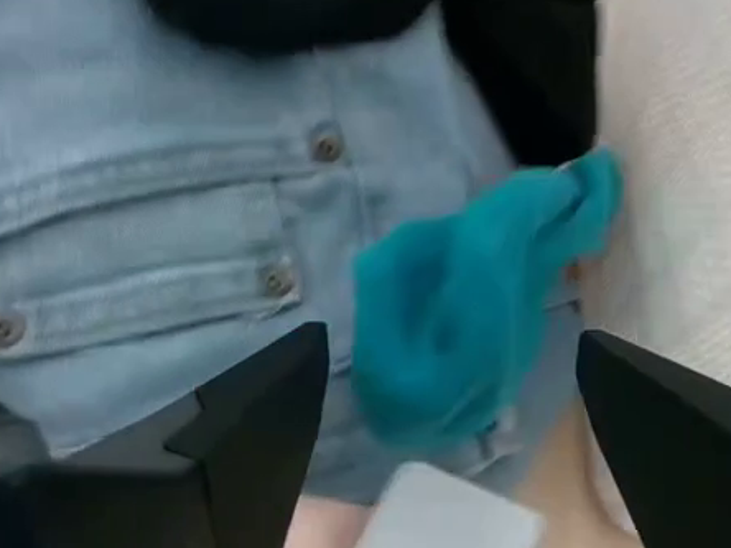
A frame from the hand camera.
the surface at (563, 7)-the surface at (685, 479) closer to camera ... the surface at (685, 479)
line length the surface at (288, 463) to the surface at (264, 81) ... 11.7 cm
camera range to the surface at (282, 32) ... 15.7 cm
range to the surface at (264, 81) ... 16.3 cm
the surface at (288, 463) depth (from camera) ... 9.0 cm
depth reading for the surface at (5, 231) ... 14.5 cm
